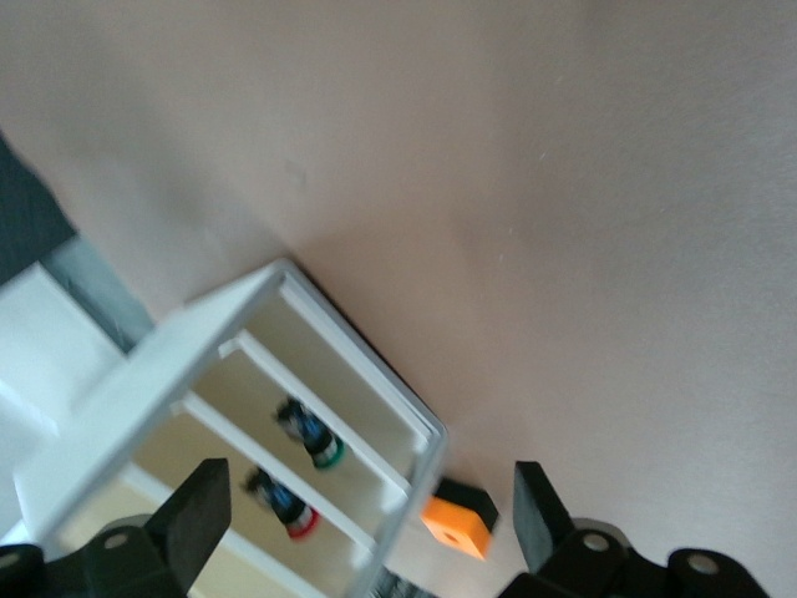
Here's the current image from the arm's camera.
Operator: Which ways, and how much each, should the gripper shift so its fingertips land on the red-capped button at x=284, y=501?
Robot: Left: 4.0 inches, down: 5.8 inches, forward: 10.9 inches
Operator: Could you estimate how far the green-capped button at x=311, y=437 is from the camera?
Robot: 18.8 inches
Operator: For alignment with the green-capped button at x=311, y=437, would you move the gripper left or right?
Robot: Left
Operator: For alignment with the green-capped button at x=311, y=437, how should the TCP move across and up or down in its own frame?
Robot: Left: 3.1 inches, down: 3.8 inches
